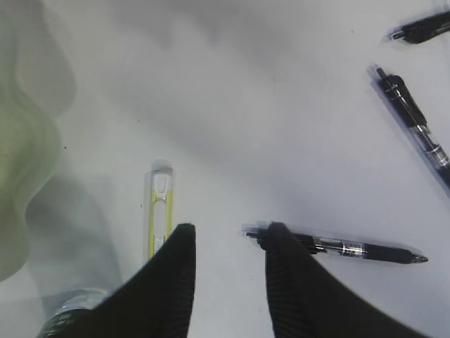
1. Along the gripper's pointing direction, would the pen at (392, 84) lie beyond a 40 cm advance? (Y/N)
N.
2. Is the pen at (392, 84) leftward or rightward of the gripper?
right
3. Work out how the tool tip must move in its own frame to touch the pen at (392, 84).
12.0 cm right; 3.1 cm up; 15.9 cm forward.
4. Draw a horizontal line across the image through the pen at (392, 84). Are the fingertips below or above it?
Below.
